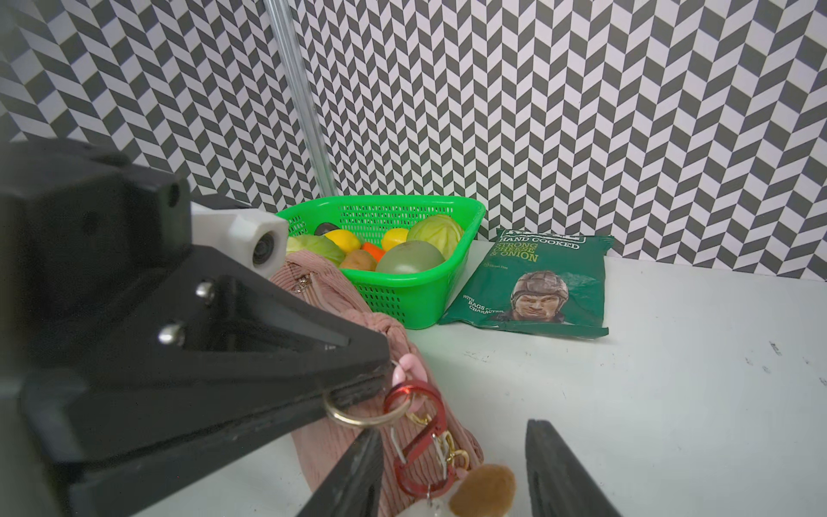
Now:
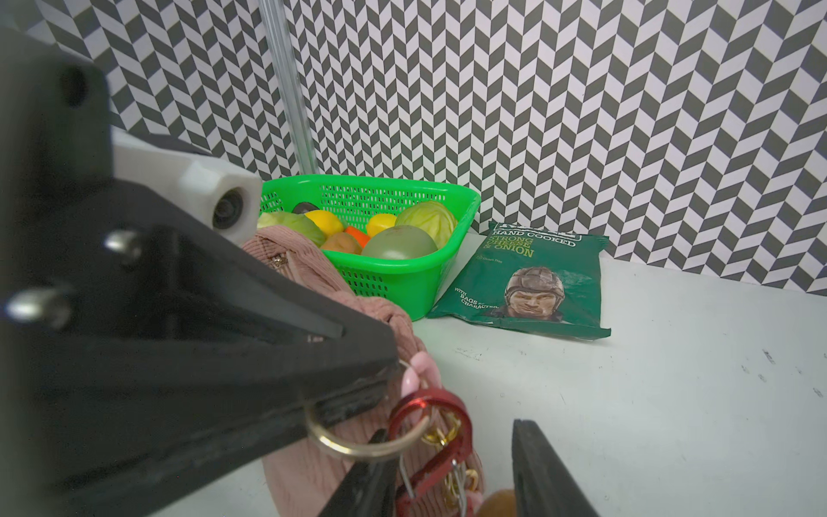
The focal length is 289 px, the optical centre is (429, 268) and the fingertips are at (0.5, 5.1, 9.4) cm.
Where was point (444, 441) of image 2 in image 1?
[428, 421]
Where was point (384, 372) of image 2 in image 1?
[379, 369]
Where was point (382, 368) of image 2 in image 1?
[377, 366]
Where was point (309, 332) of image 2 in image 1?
[325, 343]
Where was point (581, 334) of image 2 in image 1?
[581, 334]
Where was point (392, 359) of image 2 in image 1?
[384, 360]
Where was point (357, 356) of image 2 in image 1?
[358, 358]
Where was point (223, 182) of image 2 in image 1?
[260, 229]
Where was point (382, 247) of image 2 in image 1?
[394, 263]
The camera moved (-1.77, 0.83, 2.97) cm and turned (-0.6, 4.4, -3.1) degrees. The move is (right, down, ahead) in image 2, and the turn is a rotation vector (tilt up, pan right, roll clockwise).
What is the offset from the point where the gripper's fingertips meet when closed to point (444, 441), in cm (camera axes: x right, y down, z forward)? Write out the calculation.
In image 1: (428, 421)
Lens distortion: small
Corrected for the turn = (428, 421) rotated by (0.6, -4.4, 3.1) degrees = (398, 417)
Disparity in x = 398 - 444 = -46 px
Pixels from centre = 398 - 429 = -31 px
Depth = (focal length * move right - pixels from centre * move ahead) / disparity = (289 * (-1.77) - (-31) * 2.97) / (-46) = (-511.53 - (-92.07)) / (-46) = -419.46 / (-46) = 9.1 cm
Right of the camera ~ 0.4 cm
Down from the camera ~ 5.1 cm
From the fingertips = (right, down, depth) - fingertips = (0.4, 5.1, 9.1) - (0.5, 5.1, 9.4) = (-0.1, 0.0, -0.3) cm
Is that point where the fingertips would close? yes
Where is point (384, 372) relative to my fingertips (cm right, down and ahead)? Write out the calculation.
In image 1: (379, 369)
Lens distortion: small
Corrected for the turn = (379, 369) rotated by (0.6, -4.4, 3.1) degrees = (351, 364)
Disparity in x = 351 - 384 = -33 px
Pixels from centre = 351 - 429 = -78 px
Depth = (focal length * move right - pixels from centre * move ahead) / disparity = (289 * (-1.77) - (-78) * 2.97) / (-33) = (-511.53 - (-231.66)) / (-33) = -279.87 / (-33) = 8.5 cm
Right of the camera ~ -1.3 cm
Down from the camera ~ 2.9 cm
From the fingertips = (right, down, depth) - fingertips = (-1.3, 2.9, 8.5) - (0.5, 5.1, 9.4) = (-1.8, -2.2, -0.9) cm
Is that point where the fingertips would close? no
